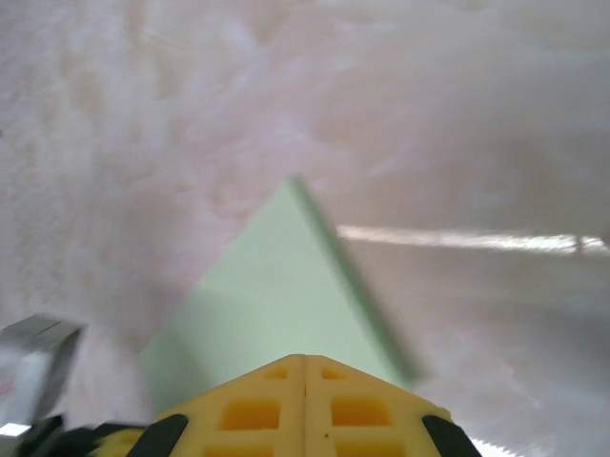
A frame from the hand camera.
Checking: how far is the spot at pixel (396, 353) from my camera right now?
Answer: Around 12.6cm
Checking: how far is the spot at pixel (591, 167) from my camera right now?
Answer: Around 9.0cm
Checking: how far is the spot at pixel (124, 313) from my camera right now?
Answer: Around 26.0cm
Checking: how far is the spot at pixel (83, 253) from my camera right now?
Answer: Around 30.4cm
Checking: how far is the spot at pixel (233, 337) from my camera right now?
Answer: Around 18.2cm
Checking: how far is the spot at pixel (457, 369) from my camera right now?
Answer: Around 11.3cm
